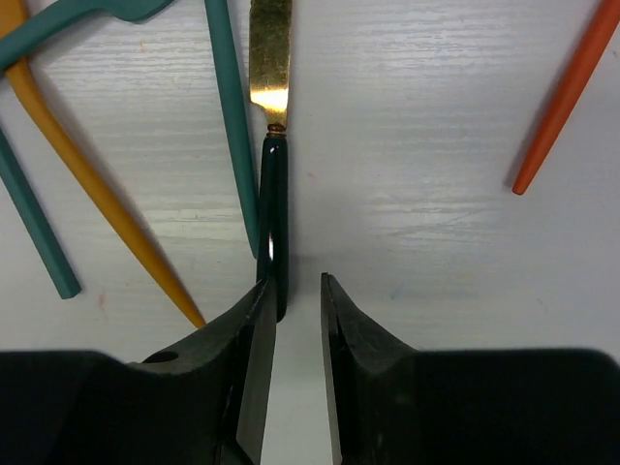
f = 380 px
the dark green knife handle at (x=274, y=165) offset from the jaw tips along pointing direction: 36 mm
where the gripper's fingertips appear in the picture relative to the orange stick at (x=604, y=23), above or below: below
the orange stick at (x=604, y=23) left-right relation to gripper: right
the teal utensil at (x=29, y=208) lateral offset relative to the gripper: 114 mm left
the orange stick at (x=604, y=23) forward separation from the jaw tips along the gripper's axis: 60 mm
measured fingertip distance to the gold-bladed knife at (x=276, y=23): 96 mm
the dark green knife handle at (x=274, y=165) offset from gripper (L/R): 9 mm left
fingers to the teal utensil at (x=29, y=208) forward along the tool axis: 31 mm
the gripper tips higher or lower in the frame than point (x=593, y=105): lower
